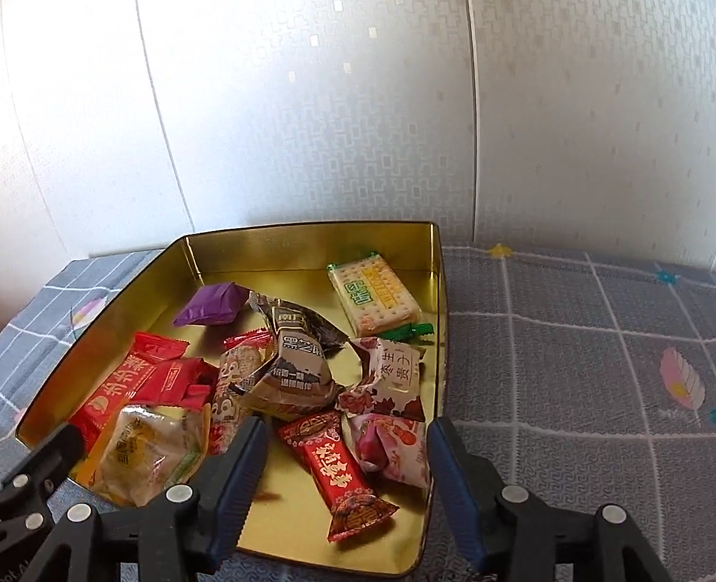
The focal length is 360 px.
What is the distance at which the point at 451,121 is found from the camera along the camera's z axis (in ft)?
1.14

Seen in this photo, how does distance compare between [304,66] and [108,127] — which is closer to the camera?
[304,66]

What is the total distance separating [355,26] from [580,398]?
0.40 m

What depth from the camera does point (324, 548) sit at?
5.71 inches

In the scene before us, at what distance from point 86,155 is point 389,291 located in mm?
549

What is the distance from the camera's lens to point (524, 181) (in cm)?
36.6

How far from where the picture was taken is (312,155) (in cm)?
40.2

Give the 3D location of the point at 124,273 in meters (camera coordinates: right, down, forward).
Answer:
(-0.331, -0.033, 0.432)

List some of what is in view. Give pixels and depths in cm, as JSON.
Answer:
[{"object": "grey checked tablecloth", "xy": [616, 387], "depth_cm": 20.1}, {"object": "red candy bar", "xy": [337, 467], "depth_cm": 16.5}]

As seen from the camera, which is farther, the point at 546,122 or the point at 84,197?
the point at 84,197

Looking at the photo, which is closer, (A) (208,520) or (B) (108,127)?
(A) (208,520)

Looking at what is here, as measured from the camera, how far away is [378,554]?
14.0 centimetres

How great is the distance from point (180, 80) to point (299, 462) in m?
0.45

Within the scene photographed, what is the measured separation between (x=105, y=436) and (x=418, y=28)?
0.45m

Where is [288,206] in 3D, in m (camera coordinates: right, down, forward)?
(-0.088, -0.109, 0.447)

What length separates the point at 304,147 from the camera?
0.40m

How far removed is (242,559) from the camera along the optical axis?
0.456 ft

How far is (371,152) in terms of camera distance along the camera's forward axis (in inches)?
15.27
